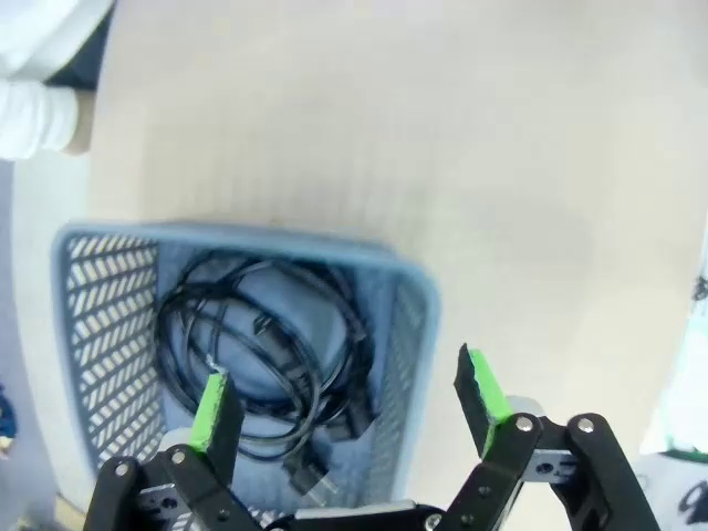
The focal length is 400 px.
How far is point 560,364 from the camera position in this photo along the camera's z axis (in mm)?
323

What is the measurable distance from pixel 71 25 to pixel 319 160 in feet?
0.933

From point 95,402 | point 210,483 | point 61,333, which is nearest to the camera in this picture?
point 210,483

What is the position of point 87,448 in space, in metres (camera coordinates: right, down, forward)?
(-0.191, 0.127, 0.221)

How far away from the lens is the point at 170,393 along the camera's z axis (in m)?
0.326

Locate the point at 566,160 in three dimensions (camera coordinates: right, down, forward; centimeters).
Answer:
(17.1, -8.9, 28.6)

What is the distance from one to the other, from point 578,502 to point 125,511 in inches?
4.46

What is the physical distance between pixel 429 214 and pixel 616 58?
0.742 feet

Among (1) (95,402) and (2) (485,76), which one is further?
(2) (485,76)

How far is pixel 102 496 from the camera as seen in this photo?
2.89 inches

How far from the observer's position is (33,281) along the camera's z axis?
52.17 inches

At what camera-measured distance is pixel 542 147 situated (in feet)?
0.935

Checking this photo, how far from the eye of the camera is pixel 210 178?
303mm

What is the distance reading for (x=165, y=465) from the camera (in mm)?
87

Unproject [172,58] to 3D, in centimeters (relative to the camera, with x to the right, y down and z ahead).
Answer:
(-15.5, -18.0, 28.1)

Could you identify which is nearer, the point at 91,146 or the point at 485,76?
the point at 485,76

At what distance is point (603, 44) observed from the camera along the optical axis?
0.260 m

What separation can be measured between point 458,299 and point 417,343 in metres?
0.125

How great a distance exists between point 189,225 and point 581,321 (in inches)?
13.54

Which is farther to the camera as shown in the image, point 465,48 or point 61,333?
point 465,48

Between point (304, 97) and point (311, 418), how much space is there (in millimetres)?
249

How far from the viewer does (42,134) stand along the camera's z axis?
30.4cm

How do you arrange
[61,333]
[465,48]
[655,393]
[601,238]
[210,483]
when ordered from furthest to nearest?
[655,393] > [601,238] > [465,48] > [61,333] > [210,483]
